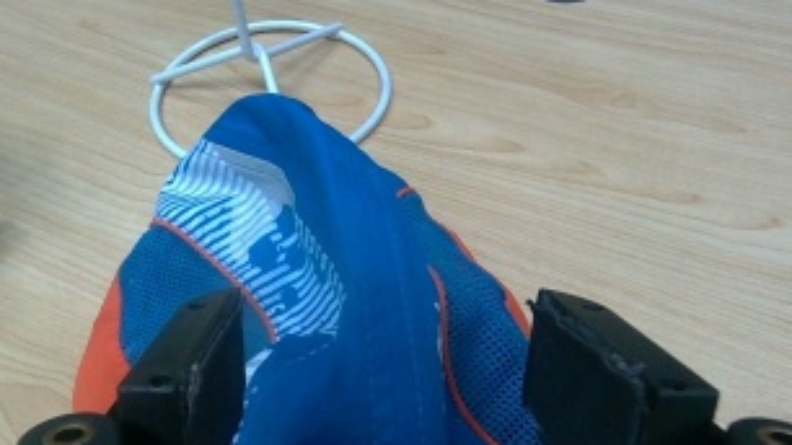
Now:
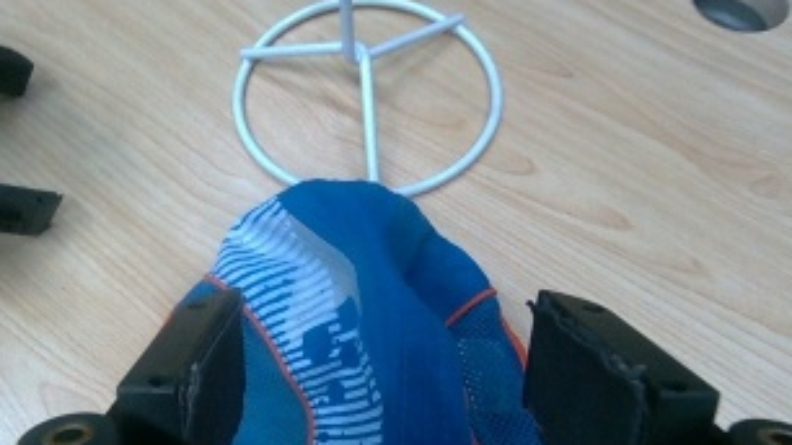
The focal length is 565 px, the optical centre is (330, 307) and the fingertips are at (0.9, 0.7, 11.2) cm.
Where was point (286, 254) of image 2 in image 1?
[221, 189]
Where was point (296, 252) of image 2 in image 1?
[230, 183]
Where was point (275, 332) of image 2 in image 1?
[222, 255]
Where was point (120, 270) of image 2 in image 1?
[63, 270]
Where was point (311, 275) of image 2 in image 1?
[248, 199]
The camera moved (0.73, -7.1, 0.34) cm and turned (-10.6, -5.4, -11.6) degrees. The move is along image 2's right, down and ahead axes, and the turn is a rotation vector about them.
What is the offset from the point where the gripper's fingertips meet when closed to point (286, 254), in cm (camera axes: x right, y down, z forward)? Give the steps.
In image 1: (221, 189)
Lens distortion: small
Without the rotation = (221, 189) rotated by (10.6, 5.4, 11.6) degrees = (308, 61)
Disparity in y = 61 - 254 = -193 px
Pixels from centre = 61 - 307 = -246 px
Depth = (focal length * move down - pixels from centre * move ahead) / disparity = (565 * (-7.1) - (-246) * 0.34) / (-193) = (-4011.5 - (-83.64)) / (-193) = -3927.86 / (-193) = 20.4 cm
Right of the camera = (x - centre x) * depth / focal length = (286 - 330) * 20.4 / 565 = -1.6 cm
Down from the camera = (y - centre y) * depth / focal length = (254 - 307) * 20.4 / 565 = -1.9 cm
From the fingertips = (right, down, depth) - fingertips = (-1.6, -1.9, 20.4) - (0.9, 0.7, 11.2) = (-2.5, -2.6, 9.2) cm
If I closed now, would that point be between the fingertips? no
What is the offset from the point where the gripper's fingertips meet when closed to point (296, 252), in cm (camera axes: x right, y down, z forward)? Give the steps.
In image 1: (230, 183)
Lens distortion: small
Without the rotation = (230, 183) rotated by (10.6, 5.4, 11.6) degrees = (319, 56)
Disparity in y = 56 - 252 = -196 px
Pixels from centre = 56 - 307 = -251 px
Depth = (focal length * move down - pixels from centre * move ahead) / disparity = (565 * (-7.1) - (-251) * 0.34) / (-196) = (-4011.5 - (-85.34)) / (-196) = -3926.16 / (-196) = 20.0 cm
Right of the camera = (x - centre x) * depth / focal length = (296 - 330) * 20.0 / 565 = -1.2 cm
Down from the camera = (y - centre y) * depth / focal length = (252 - 307) * 20.0 / 565 = -1.9 cm
From the fingertips = (right, down, depth) - fingertips = (-1.2, -1.9, 20.0) - (0.9, 0.7, 11.2) = (-2.1, -2.6, 8.8) cm
If I closed now, would that point be between the fingertips? no
